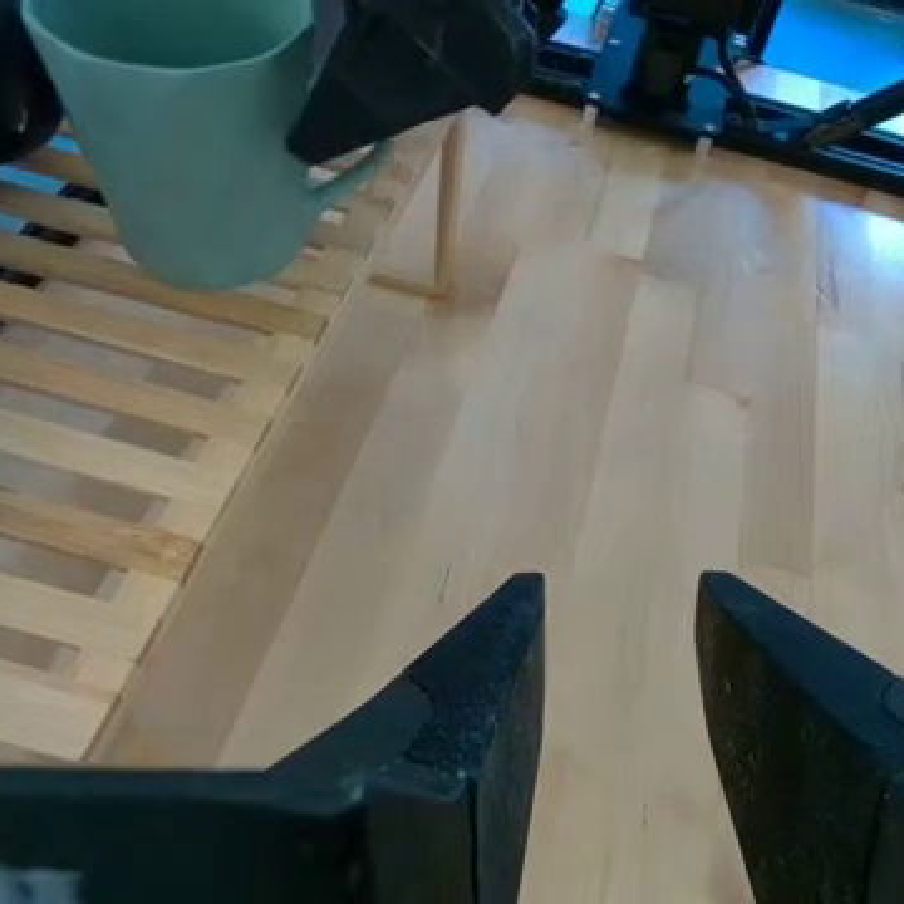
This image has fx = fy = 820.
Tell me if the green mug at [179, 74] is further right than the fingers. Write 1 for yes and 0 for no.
0
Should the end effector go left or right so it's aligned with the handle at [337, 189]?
Left
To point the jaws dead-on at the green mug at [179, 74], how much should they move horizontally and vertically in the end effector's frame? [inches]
Left: 4.7 inches, then up: 3.2 inches
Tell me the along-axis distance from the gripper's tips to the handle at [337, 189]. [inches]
8.5 inches
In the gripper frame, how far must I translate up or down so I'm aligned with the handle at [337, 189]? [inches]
Up: 1.9 inches
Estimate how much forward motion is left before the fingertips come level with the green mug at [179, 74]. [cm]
16.7 centimeters
